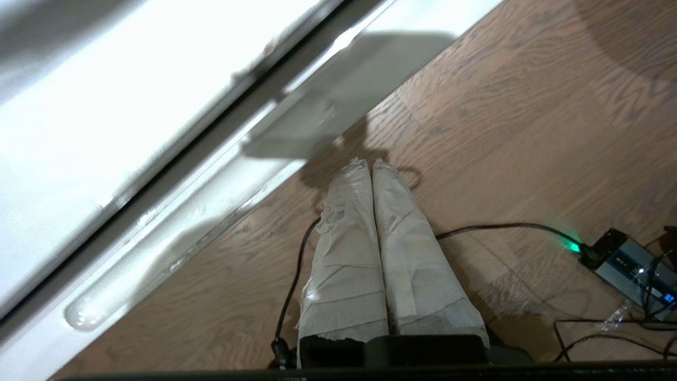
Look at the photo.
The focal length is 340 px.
range to the power box at pixel 630,266 - 71 cm
pixel 267,277 depth - 81 cm
nearer of pixel 262,344 and pixel 624,81 - pixel 624,81
depth diff pixel 156,335 - pixel 605,209 - 14 cm
distance from pixel 514,196 to pixel 605,209 - 20 cm
